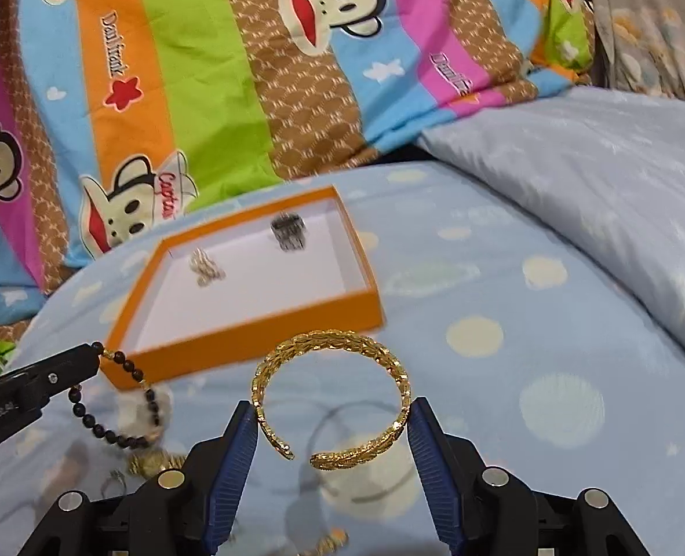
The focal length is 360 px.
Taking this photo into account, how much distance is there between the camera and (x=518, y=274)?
242 millimetres

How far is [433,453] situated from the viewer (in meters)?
0.086

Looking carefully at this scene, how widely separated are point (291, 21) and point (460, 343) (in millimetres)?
581

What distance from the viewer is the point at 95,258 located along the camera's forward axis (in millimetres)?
501

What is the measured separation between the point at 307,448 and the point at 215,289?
194 millimetres

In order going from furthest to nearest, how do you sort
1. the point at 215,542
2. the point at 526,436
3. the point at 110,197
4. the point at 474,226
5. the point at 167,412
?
the point at 110,197, the point at 474,226, the point at 167,412, the point at 526,436, the point at 215,542

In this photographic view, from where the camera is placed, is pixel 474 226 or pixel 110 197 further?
pixel 110 197

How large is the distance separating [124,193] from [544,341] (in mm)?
574

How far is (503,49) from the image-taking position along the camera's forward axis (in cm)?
53.6

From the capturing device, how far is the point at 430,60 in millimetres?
536

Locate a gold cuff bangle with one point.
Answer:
[331, 349]

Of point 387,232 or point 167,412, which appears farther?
point 387,232

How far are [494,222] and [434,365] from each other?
0.175 metres

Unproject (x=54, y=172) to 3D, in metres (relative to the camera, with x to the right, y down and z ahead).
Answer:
(-0.514, -0.211, 0.476)

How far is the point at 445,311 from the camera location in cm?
22.7

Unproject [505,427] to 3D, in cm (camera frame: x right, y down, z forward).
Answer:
(8.0, 7.0, 15.2)

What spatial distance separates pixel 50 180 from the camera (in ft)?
1.644

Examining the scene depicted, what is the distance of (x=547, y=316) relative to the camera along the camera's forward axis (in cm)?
20.2
